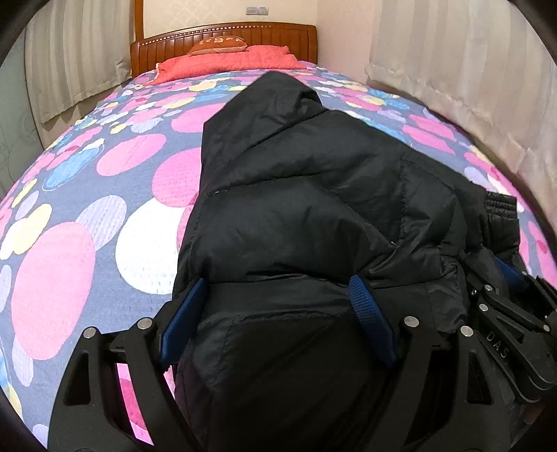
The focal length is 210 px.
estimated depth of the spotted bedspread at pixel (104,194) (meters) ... 0.200
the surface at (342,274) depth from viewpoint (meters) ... 0.104
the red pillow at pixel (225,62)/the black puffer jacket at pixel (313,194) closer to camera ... black puffer jacket
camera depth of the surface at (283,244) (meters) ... 0.098
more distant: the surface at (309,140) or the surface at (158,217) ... surface at (158,217)
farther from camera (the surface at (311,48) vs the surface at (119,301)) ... surface at (311,48)
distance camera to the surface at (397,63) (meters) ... 0.554
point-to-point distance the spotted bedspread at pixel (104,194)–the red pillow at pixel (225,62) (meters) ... 1.118
